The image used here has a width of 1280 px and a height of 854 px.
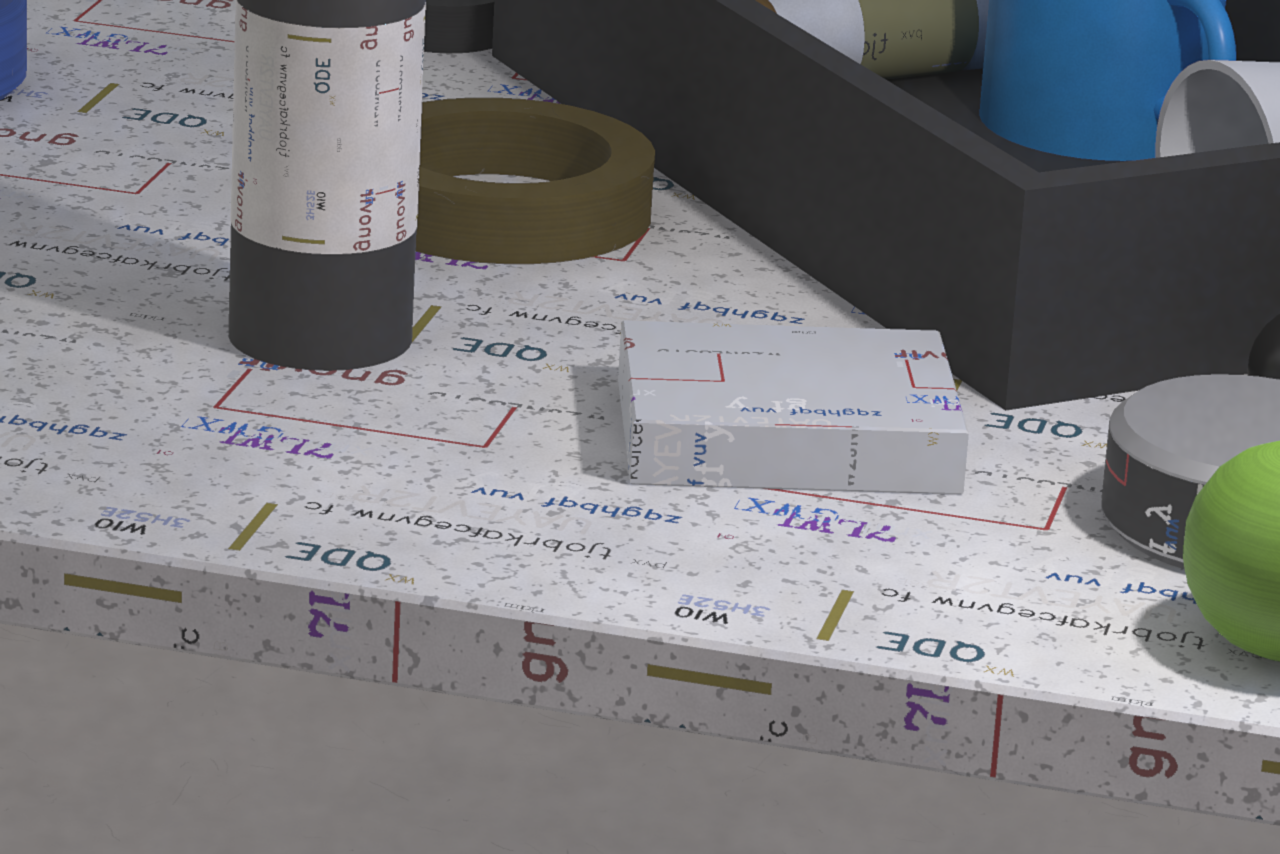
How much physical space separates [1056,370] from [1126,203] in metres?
0.058

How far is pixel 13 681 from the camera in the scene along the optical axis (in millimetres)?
2963

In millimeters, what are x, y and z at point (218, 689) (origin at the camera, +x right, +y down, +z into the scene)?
(-262, 163, 2968)

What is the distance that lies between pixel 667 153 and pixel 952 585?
0.357 meters

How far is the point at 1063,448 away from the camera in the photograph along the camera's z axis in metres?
1.502

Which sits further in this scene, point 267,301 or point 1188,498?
point 267,301

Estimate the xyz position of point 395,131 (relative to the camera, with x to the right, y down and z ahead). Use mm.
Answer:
(-77, -93, 1508)

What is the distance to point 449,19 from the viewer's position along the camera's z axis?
1831 millimetres

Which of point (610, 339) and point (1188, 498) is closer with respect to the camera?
point (1188, 498)

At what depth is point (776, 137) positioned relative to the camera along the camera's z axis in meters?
1.641

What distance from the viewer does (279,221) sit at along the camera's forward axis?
4.961 ft

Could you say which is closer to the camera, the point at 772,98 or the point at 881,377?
the point at 881,377

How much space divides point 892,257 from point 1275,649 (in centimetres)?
28.2

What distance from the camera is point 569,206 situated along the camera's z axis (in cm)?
162.5

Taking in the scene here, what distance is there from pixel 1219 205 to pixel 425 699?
1.488m

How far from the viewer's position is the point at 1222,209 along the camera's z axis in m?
1.540

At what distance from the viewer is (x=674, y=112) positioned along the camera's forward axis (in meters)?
1.707
